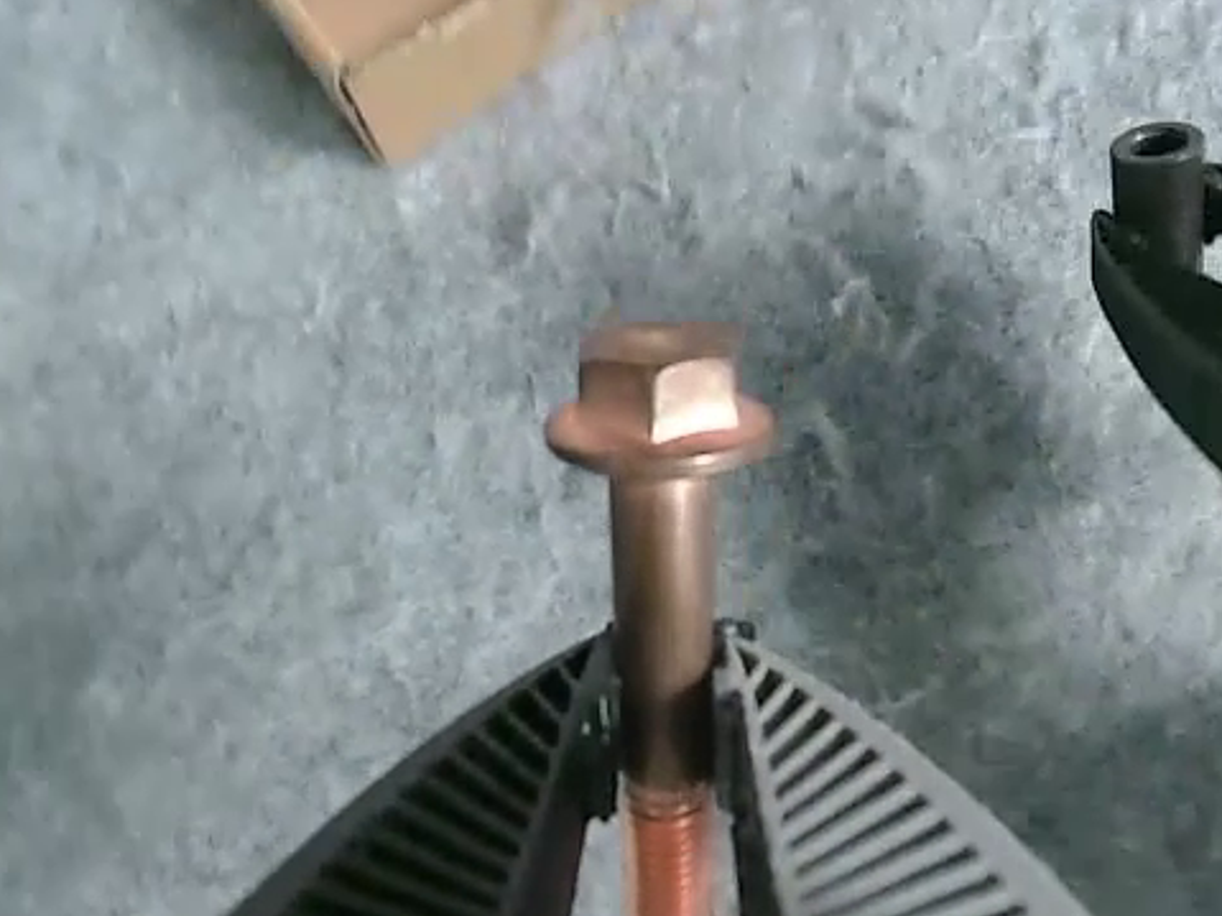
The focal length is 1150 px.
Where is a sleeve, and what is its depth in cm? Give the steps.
Pixel: (1154, 172)
Edge pixels: (1159, 123), (1159, 251)
Span in pixels = 251 - 123 = 128 px
Physical span: about 2.7 cm
Depth = focal length * physical span / span in pixels = 1150 * 2.7 / 128 = 24.3 cm
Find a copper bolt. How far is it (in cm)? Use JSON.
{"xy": [664, 565], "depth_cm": 11.6}
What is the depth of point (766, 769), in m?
0.105
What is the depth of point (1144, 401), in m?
0.300
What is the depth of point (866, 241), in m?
0.308
